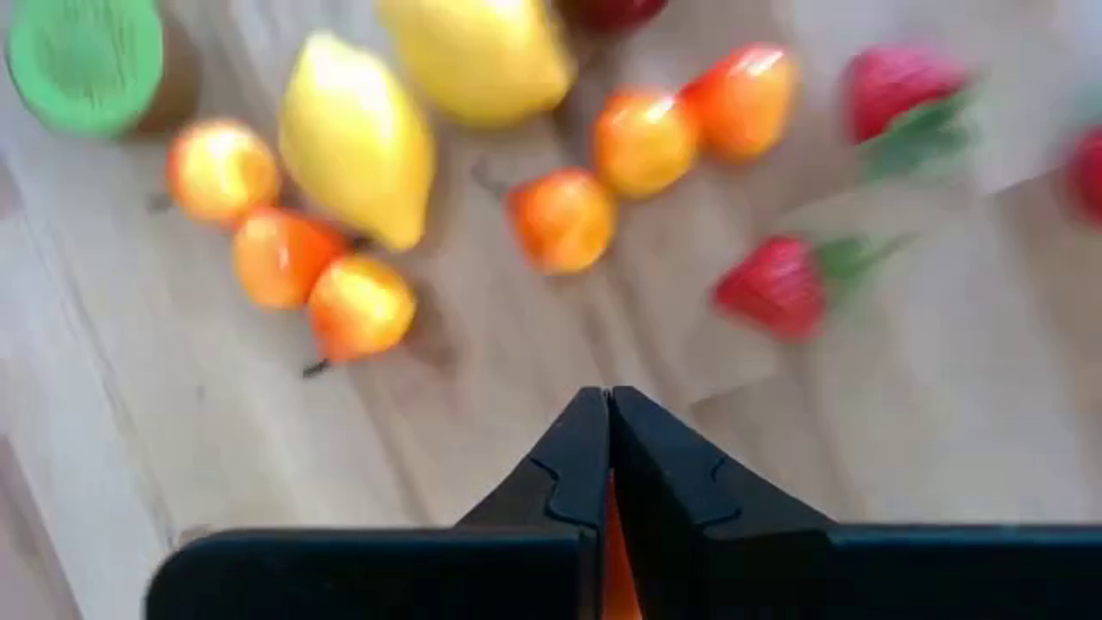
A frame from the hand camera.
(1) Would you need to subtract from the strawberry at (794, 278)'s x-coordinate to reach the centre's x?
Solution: yes
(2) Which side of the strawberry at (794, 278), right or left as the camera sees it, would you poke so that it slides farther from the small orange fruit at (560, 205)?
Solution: left
